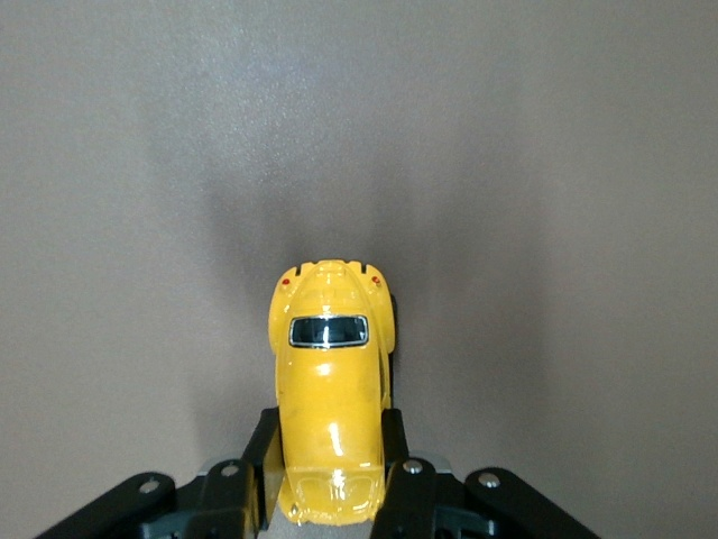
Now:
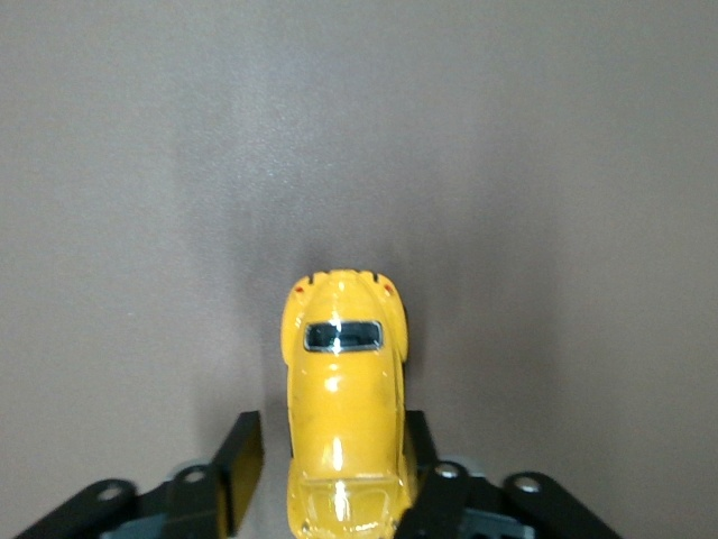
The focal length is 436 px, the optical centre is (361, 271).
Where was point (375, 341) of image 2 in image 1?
moved
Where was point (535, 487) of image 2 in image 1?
on the gripper
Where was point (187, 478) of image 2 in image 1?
on the gripper
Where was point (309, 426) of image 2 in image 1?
moved
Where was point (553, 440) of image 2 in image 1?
[540, 50]
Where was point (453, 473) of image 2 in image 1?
on the gripper
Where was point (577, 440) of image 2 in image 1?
[566, 50]
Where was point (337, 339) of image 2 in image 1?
moved
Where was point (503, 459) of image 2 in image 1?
[484, 73]
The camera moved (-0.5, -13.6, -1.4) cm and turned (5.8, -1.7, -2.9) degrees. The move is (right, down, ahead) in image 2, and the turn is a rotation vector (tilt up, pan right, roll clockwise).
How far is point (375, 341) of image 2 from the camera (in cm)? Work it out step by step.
In image 1: it moved, so can't triangulate
Estimated depth ≈ 14.2 cm
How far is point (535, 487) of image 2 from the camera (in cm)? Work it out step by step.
In image 1: it moves with the camera, so can't triangulate
Estimated depth ≈ 10.4 cm
